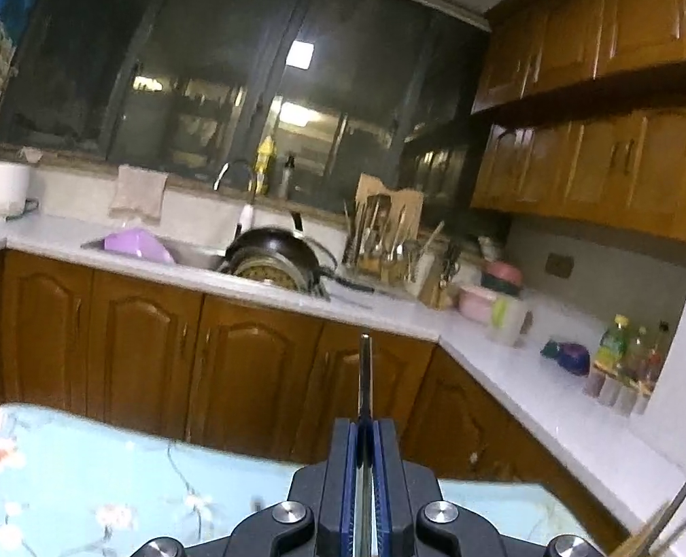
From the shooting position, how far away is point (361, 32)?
1.698m

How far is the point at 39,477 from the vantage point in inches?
11.44

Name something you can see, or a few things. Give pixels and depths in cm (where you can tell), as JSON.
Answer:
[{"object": "pale blue floral cloth", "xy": [39, 512], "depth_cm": 25.1}, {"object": "thin steel utensil", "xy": [364, 376]}]

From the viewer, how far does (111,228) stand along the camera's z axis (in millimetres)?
1561

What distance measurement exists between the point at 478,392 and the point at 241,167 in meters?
1.280

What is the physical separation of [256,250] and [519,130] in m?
1.237

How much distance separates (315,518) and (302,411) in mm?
1129

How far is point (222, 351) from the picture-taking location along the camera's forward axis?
1.089m

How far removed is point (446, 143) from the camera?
6.172ft

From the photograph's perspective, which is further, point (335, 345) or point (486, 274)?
point (486, 274)

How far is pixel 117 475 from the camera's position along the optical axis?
340 mm

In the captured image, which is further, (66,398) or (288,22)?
(288,22)

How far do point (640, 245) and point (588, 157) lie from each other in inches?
13.99

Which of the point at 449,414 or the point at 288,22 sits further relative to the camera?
the point at 288,22

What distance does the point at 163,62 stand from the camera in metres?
1.554

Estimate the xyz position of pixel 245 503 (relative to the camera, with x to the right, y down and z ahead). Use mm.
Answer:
(-97, 215, 363)

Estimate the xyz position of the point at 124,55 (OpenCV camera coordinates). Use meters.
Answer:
(-0.958, -1.006, 1.510)

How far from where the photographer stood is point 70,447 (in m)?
0.350
